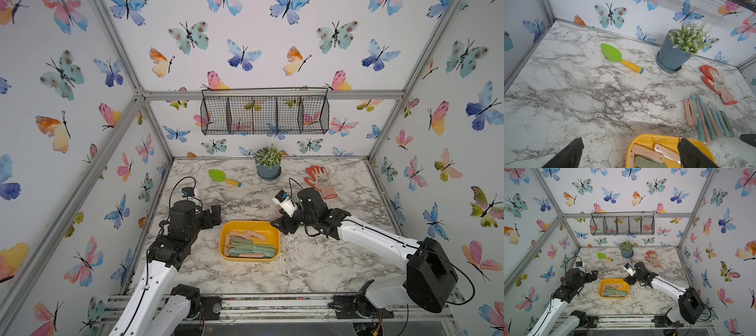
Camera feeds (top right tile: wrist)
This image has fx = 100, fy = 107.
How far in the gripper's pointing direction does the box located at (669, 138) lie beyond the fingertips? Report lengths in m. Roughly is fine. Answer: 0.11
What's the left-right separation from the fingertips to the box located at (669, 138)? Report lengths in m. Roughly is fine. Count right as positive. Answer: +0.11
